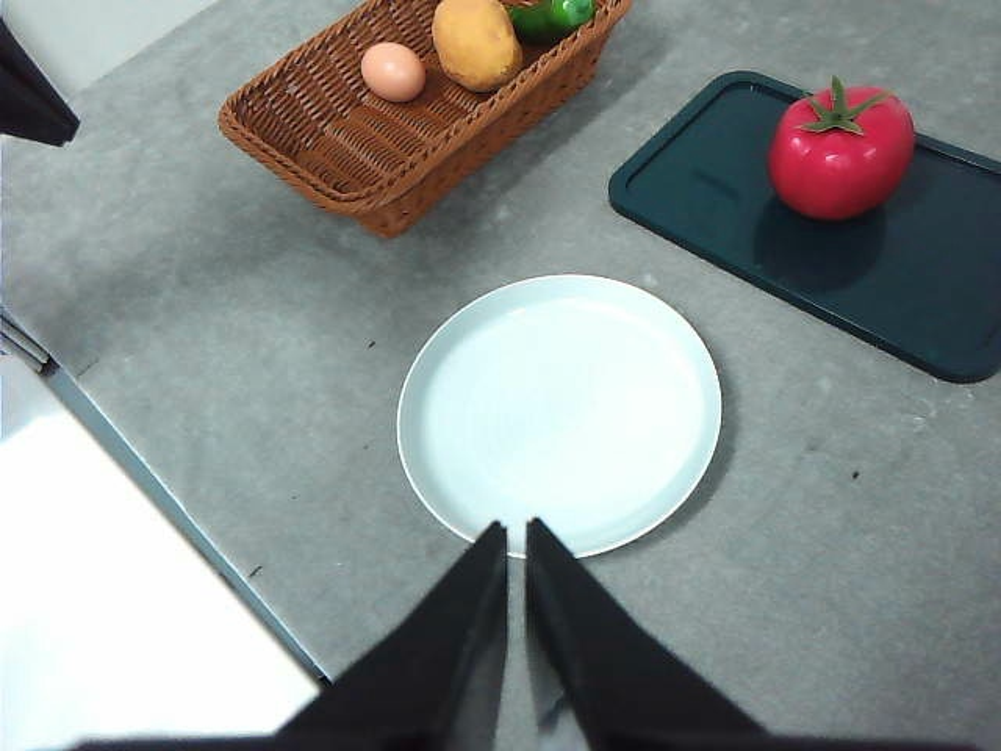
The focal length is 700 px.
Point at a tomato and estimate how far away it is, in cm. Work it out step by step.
Location: (842, 147)
Endpoints: (819, 218), (863, 86)
Apparent size = sqrt((863 - 819)^2 + (218 - 86)^2) = 139 px
Physical size ≈ 7.8 cm
Distance from the camera = focal length * physical size / apparent size = 700 * 7.8 / 139 = 39.3 cm
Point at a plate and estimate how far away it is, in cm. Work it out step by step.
Location: (560, 402)
Endpoints: (398, 416), (720, 416)
Apparent size = 720 - 398 = 322 px
Physical size ≈ 18.4 cm
Distance from the camera = focal length * physical size / apparent size = 700 * 18.4 / 322 = 40.0 cm
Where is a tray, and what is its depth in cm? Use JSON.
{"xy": [904, 274], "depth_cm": 42.0}
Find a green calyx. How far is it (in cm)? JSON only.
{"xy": [842, 116], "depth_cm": 40.5}
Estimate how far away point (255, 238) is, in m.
0.550
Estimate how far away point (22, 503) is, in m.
0.456
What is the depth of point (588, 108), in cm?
55.7
